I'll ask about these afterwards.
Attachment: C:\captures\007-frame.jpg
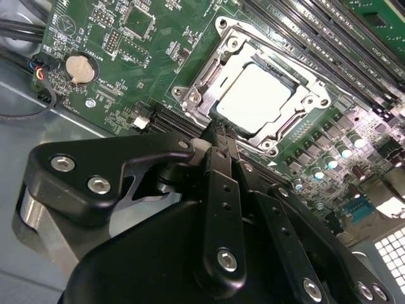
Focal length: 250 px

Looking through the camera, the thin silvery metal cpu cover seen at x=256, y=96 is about 17.8 cm away.
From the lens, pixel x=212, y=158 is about 11.3 cm away.
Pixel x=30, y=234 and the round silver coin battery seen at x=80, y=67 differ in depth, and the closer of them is pixel x=30, y=234.
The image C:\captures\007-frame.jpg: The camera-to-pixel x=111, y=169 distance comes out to 7.8 cm.
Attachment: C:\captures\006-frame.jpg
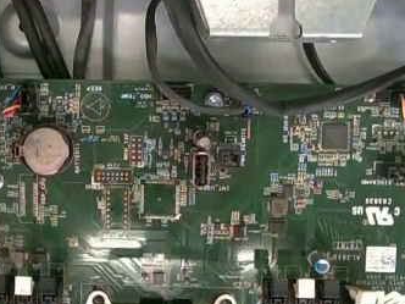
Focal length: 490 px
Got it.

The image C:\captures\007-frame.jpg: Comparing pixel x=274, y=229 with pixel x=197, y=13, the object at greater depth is pixel x=197, y=13.
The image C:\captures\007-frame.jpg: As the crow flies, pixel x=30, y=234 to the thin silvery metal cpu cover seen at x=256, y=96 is 15.1 cm.
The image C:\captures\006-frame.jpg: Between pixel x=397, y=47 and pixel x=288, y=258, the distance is 10.6 cm.
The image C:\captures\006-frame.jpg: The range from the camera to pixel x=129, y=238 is 21.1 cm.
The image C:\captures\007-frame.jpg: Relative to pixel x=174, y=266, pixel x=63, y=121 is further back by 12.9 cm.
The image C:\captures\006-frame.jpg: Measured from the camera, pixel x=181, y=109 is 20.7 cm away.
